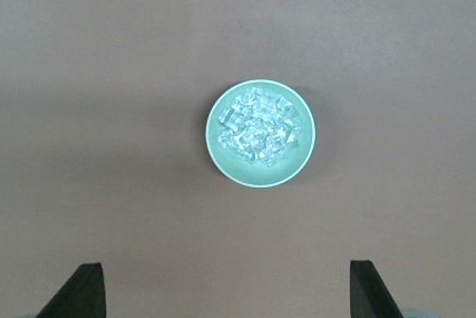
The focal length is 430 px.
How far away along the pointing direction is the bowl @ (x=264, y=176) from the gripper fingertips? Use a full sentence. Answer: Projected onto the approach axis, the distance from the fingertips to the bowl comes to 39.9 cm.
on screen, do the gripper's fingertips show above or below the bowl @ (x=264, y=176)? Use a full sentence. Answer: The gripper's fingertips appear below the bowl @ (x=264, y=176) in the frame.
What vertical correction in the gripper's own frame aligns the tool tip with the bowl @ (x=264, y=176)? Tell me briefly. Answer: It's 7.0 cm down in the gripper's frame.
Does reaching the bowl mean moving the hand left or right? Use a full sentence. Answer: To line up with the bowl, the gripper must shift right.
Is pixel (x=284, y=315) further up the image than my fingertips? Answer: No.
